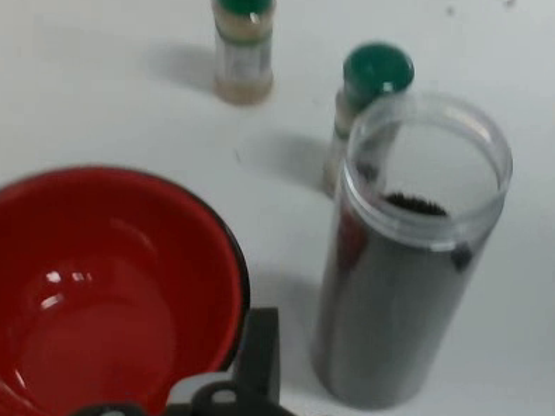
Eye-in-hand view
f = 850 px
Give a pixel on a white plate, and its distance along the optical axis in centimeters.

white plate not visible

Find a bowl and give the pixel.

(62, 300)

